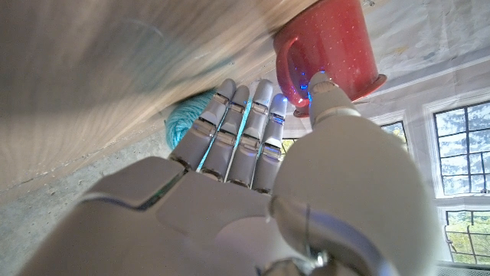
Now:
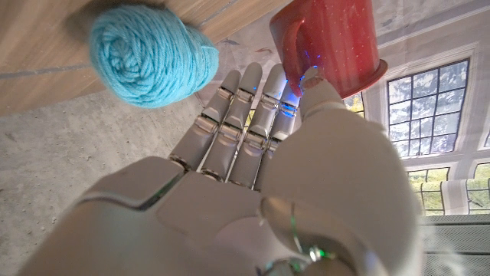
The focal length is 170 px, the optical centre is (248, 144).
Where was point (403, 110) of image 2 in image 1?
[457, 142]
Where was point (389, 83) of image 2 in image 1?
[436, 116]
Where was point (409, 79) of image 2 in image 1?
[461, 111]
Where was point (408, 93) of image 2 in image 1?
[462, 125]
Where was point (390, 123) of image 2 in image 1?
[441, 156]
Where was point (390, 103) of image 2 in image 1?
[439, 136]
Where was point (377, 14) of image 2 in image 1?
[415, 48]
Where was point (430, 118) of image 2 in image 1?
out of view
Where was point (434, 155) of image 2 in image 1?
out of view
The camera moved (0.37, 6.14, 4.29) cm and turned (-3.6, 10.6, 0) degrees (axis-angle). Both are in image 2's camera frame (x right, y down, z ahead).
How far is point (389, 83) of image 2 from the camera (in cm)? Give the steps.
Match in image 1: (436, 116)
Lens distortion: small, but non-square pixels can throw off triangulation
Depth by eye: about 50.3 cm
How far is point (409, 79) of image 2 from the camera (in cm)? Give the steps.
Match in image 1: (461, 111)
Lens distortion: small, but non-square pixels can throw off triangulation
Depth by eye: about 48.5 cm
